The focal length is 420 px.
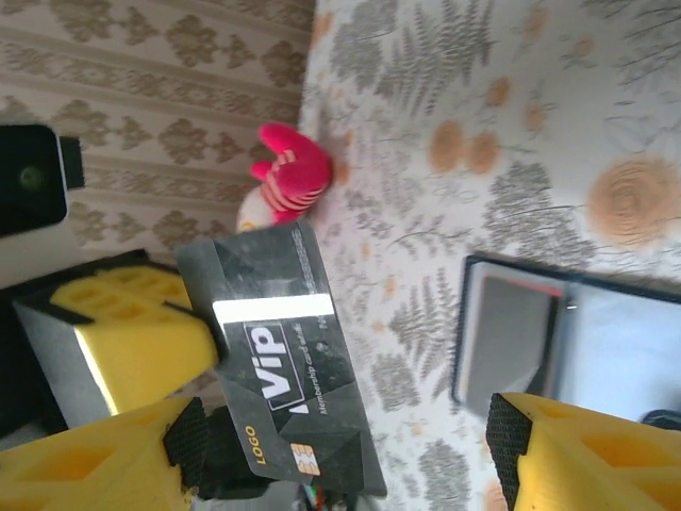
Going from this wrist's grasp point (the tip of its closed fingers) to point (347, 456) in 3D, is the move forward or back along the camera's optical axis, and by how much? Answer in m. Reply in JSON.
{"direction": "forward", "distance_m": 0.029}

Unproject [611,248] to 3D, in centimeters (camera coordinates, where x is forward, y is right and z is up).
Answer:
(20.1, 13.1, 0.3)

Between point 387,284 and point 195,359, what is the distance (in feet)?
0.871

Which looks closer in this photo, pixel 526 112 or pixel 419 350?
pixel 526 112

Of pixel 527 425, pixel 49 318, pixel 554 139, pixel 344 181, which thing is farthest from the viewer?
pixel 344 181

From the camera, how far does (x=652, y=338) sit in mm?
173

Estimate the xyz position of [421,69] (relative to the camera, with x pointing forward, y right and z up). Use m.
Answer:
(0.347, 0.066, 0.156)

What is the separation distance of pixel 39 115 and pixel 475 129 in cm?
56.1

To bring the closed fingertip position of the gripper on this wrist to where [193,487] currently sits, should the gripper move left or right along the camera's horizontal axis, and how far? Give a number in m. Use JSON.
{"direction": "left", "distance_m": 0.033}

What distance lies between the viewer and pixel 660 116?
0.183 meters

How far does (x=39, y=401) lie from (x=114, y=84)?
0.541 m

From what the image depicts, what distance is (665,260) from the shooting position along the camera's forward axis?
0.179 m

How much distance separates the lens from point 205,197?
2.175 ft

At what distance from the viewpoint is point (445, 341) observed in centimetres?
30.8

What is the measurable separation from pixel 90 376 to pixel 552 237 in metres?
0.225

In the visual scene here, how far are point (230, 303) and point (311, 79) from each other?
0.531 meters

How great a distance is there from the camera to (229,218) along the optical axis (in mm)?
688

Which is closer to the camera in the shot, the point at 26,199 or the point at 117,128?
the point at 26,199

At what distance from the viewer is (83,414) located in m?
0.139

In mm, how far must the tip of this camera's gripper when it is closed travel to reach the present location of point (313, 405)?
32

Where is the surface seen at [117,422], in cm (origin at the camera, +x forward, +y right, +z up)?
(7.7, -4.2, -3.1)

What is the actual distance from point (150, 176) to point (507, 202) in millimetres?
540

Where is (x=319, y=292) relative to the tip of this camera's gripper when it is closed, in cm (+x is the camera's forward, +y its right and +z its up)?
(1.5, -0.7, 2.6)

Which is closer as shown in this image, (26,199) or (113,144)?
(26,199)

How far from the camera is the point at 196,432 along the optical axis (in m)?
0.088

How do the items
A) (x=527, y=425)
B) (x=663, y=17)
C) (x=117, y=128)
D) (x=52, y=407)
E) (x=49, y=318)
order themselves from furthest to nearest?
(x=117, y=128) → (x=663, y=17) → (x=52, y=407) → (x=49, y=318) → (x=527, y=425)

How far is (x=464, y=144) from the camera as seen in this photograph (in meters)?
0.297
